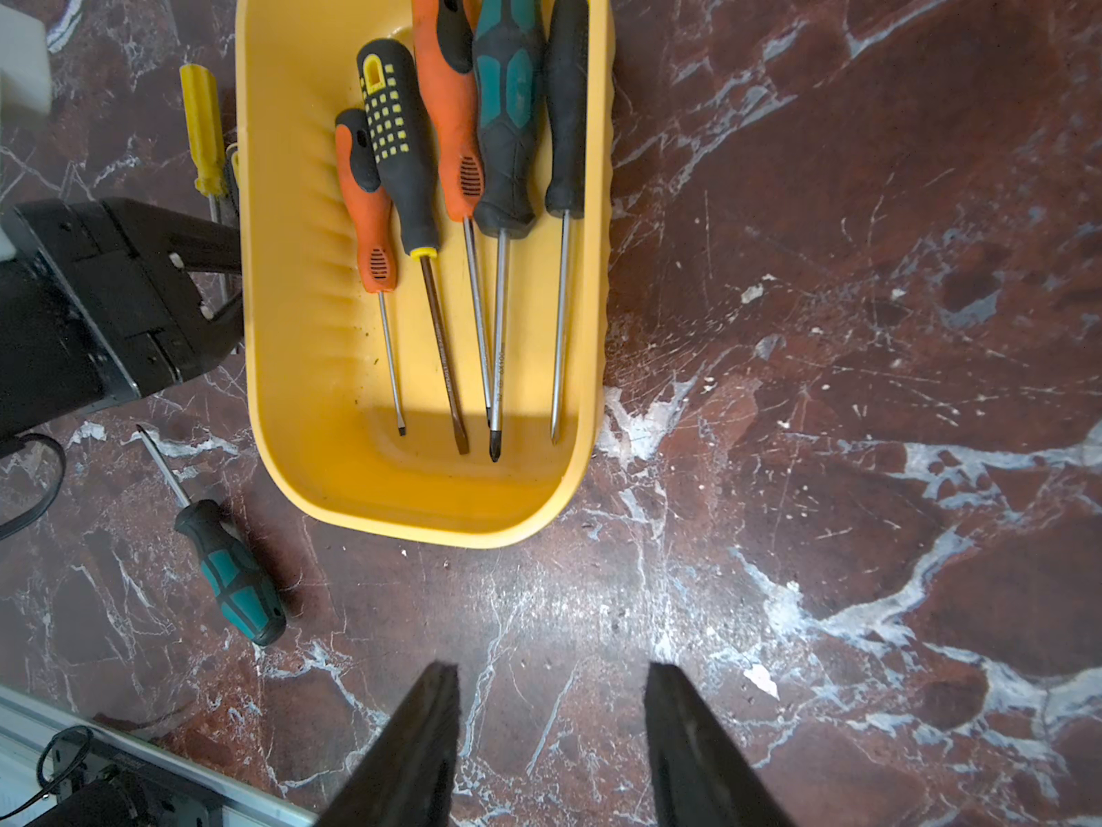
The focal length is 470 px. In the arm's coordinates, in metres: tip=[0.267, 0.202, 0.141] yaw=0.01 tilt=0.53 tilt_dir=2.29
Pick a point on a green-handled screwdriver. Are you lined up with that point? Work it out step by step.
Green-handled screwdriver: at (512, 38)
Going straight down, the gripper lands at: (652, 510)
Error right in the picture ≈ -0.055 m
Error up in the picture ≈ 0.189 m
Picture right, in the arm's axes = (cos(yaw), sin(yaw)) = (cos(0.01), sin(0.01)) = (1.000, 0.010)
Picture up, in the arm's axes = (-sin(yaw), cos(yaw)) = (-0.010, 1.000)
Move = error right * picture right + error up * picture up = -0.055 * (1.000, 0.010) + 0.189 * (-0.010, 1.000) = (-0.057, 0.188) m
New position = tip + move = (0.267, 0.202) + (-0.057, 0.188) = (0.210, 0.390) m
Distance to move = sqrt((-0.057)^2 + 0.188^2) = 0.196 m
Lined up (within 0.02 m)? 0.196 >= 0.02, so no
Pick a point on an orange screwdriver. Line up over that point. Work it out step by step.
Orange screwdriver: at (355, 165)
Going straight down, the gripper lands at: (652, 510)
Error right in the picture ≈ -0.144 m
Error up in the picture ≈ 0.156 m
Picture right, in the arm's axes = (cos(yaw), sin(yaw)) = (cos(0.01), sin(0.01)) = (1.000, 0.010)
Picture up, in the arm's axes = (-sin(yaw), cos(yaw)) = (-0.010, 1.000)
Move = error right * picture right + error up * picture up = -0.144 * (1.000, 0.010) + 0.156 * (-0.010, 1.000) = (-0.146, 0.155) m
New position = tip + move = (0.267, 0.202) + (-0.146, 0.155) = (0.121, 0.357) m
Distance to move = sqrt((-0.146)^2 + 0.155^2) = 0.213 m
Lined up already (within 0.02 m)? 0.213 >= 0.02, so no
